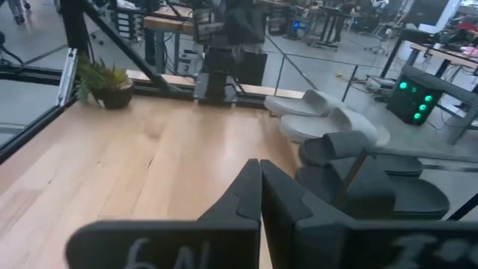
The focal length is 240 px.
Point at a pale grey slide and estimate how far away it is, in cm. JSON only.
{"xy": [317, 103], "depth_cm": 61.8}
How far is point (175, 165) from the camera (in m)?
0.460
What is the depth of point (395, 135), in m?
2.695
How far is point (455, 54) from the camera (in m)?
2.744
